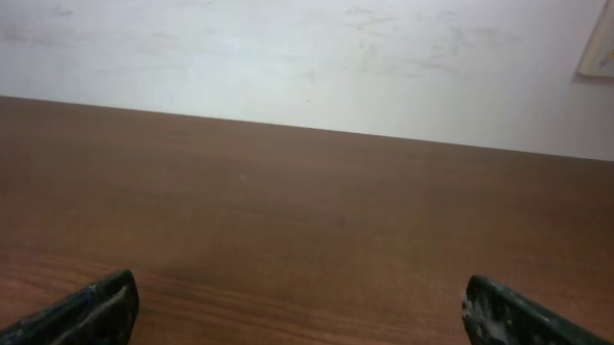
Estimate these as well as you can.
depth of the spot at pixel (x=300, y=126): 63.7 centimetres
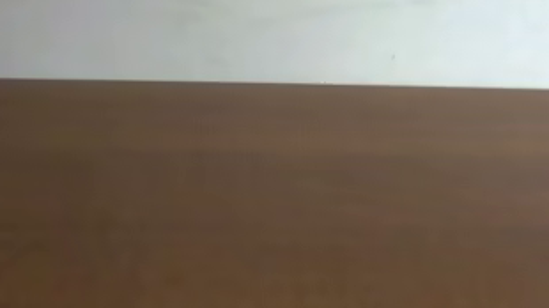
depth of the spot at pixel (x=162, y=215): 41.9 centimetres
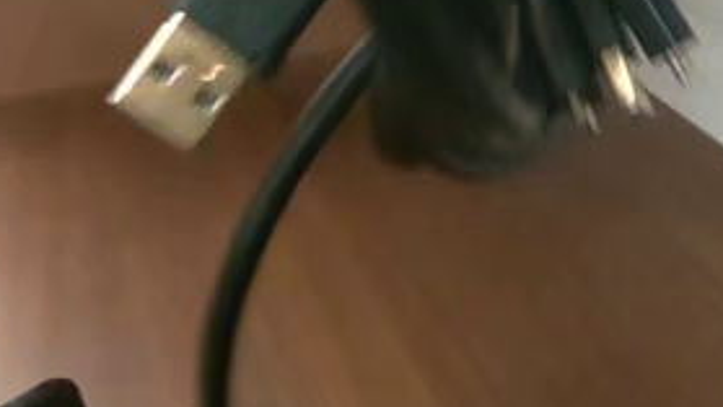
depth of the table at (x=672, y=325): 64.6 centimetres
